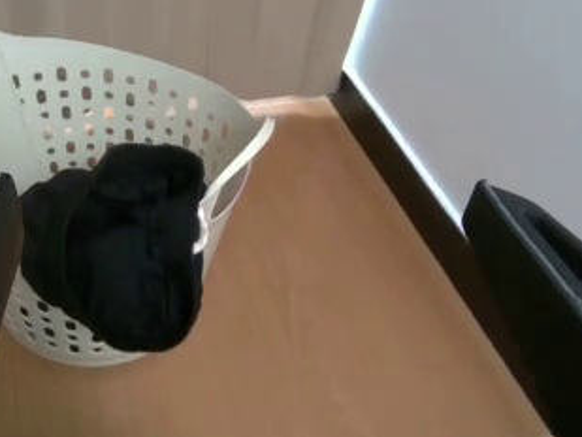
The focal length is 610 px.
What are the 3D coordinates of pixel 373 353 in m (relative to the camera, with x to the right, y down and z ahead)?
(0.128, 0.212, 0.993)

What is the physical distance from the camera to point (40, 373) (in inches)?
32.99

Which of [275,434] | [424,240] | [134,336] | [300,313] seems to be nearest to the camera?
[134,336]

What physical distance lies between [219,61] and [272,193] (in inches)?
11.32

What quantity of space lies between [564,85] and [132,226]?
61.7 centimetres

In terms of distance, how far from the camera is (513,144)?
38.85 inches

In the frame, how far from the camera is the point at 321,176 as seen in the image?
1268 mm

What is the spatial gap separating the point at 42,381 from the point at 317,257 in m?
0.512

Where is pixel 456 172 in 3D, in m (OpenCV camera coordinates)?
(0.282, -0.079, 1.122)

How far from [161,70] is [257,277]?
381 mm

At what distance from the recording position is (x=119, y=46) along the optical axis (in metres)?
1.119

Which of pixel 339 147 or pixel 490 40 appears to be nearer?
pixel 490 40

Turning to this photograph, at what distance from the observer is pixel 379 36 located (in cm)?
127.2

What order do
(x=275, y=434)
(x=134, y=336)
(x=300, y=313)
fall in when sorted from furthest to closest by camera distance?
(x=300, y=313), (x=275, y=434), (x=134, y=336)

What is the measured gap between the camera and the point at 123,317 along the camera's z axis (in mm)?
579

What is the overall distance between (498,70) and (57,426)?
82.7cm

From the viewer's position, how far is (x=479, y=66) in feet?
3.357

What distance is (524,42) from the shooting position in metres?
0.934

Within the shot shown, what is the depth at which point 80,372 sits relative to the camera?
0.854 m

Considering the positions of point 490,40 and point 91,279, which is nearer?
point 91,279

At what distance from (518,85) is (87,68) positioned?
0.630 m

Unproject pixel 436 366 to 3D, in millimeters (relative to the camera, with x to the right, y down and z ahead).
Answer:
(224, 232, 1002)

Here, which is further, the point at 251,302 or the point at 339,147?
the point at 339,147
